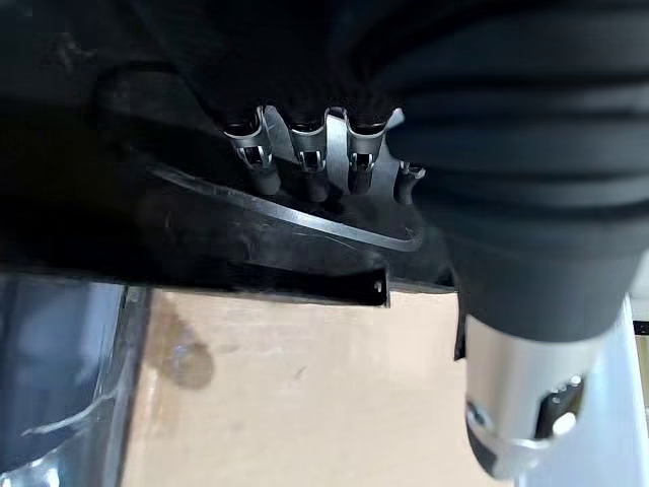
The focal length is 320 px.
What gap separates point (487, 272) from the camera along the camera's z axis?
2.38 inches

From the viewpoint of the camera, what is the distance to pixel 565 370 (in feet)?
0.204

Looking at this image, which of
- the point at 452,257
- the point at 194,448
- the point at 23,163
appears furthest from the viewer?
the point at 194,448

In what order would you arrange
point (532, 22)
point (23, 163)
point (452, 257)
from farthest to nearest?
point (23, 163) → point (452, 257) → point (532, 22)

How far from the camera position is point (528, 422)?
7.0cm

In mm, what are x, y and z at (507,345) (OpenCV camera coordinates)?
(35, 17, 64)

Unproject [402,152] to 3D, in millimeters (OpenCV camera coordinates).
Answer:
(14, -22, 65)

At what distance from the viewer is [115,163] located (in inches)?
5.13

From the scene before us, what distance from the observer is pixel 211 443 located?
16.0cm

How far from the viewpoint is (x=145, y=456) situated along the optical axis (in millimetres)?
148

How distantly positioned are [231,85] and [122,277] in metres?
0.094

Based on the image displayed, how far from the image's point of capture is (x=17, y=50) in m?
0.115

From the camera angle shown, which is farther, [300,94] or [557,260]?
[300,94]

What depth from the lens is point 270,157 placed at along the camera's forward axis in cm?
13.2

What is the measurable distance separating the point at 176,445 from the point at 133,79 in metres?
0.166

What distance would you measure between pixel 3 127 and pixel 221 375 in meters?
0.135

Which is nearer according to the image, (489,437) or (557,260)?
(557,260)

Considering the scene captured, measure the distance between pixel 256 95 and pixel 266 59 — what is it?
13 millimetres

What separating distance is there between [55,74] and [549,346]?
0.183 metres

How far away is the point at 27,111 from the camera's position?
0.118m

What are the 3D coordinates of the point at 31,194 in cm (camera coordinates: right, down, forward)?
(-11.3, -2.5, 11.9)

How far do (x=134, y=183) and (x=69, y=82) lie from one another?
0.044m
